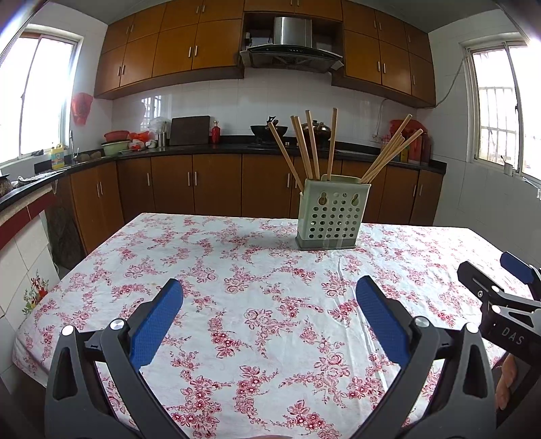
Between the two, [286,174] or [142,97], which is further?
[142,97]

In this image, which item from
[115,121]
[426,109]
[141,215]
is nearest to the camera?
[141,215]

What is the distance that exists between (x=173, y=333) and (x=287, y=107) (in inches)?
81.72

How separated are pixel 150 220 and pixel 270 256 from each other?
35.2 centimetres

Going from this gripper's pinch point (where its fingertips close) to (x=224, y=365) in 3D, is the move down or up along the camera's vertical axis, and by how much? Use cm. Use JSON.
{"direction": "down", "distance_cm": 11.7}

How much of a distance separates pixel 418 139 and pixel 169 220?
2.167 meters

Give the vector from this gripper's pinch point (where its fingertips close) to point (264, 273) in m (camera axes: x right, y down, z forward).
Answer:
(-0.008, 0.053, 0.206)

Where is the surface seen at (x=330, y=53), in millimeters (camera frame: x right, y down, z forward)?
(491, -1355, 1248)

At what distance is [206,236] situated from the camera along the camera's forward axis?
1.449 ft

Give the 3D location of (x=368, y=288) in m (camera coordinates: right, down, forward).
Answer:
(0.051, 0.036, 0.096)

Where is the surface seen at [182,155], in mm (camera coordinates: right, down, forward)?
(-666, -485, 1440)

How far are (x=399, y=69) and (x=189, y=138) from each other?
2.217 meters

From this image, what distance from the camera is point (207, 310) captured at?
24.6cm

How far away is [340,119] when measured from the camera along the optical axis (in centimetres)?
188.3

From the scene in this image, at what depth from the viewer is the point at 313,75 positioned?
67.52 inches

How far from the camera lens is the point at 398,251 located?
16.41 inches

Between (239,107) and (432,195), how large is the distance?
2.102m

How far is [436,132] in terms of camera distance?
5.069 ft

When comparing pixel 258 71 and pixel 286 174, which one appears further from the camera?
pixel 258 71

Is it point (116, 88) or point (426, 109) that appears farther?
point (426, 109)

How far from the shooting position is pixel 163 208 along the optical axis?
1.596m

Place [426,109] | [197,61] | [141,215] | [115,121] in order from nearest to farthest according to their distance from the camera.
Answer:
[141,215] → [197,61] → [426,109] → [115,121]

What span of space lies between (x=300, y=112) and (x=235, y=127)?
66.4cm

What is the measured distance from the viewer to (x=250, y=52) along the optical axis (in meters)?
1.287

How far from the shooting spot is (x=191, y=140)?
73.04 inches

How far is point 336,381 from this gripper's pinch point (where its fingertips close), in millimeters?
149

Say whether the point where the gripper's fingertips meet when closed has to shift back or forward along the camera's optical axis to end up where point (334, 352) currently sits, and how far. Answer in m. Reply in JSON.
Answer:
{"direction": "forward", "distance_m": 0.063}
